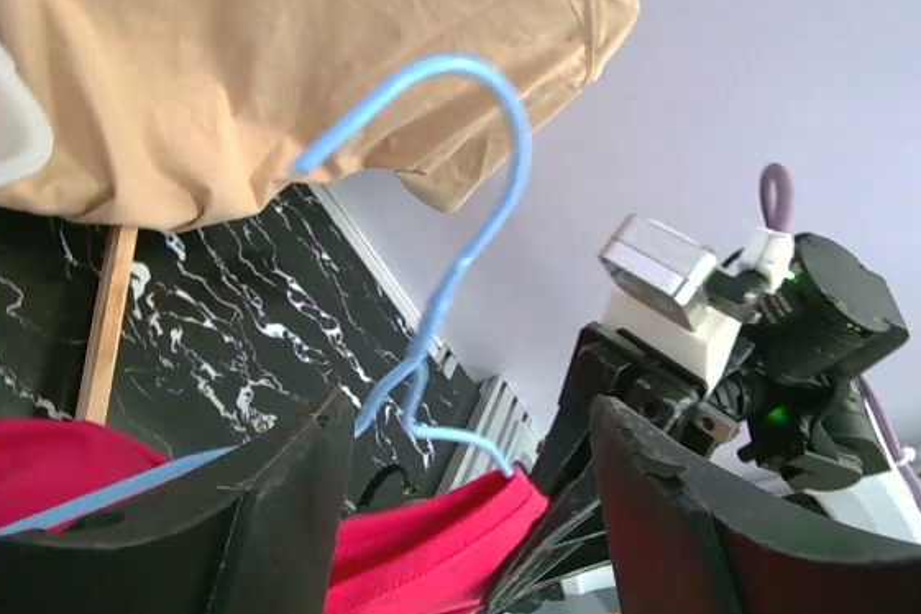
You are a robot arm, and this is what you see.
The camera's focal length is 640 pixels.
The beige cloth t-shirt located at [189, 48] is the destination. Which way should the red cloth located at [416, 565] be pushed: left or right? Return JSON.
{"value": "left"}

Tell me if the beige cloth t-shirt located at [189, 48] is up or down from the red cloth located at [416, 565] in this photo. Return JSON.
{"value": "up"}

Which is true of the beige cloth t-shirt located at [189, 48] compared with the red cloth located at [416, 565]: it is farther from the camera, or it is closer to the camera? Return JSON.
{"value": "farther"}

